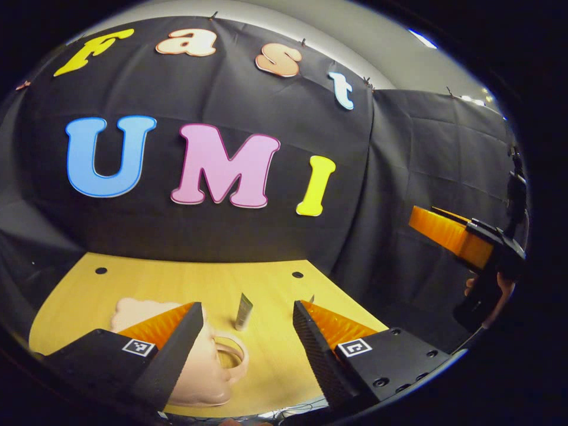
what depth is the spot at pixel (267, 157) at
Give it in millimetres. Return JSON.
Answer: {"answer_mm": 688}
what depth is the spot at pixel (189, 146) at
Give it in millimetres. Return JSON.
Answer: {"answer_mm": 552}
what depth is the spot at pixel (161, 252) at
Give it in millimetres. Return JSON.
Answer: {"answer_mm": 629}
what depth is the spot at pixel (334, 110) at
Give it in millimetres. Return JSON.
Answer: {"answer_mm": 773}
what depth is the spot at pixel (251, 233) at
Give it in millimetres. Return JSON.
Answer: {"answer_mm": 775}
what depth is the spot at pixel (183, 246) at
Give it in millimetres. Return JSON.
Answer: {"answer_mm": 664}
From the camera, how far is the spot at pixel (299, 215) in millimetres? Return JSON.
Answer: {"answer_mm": 853}
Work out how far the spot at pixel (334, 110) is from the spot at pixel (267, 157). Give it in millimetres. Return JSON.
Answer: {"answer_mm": 461}
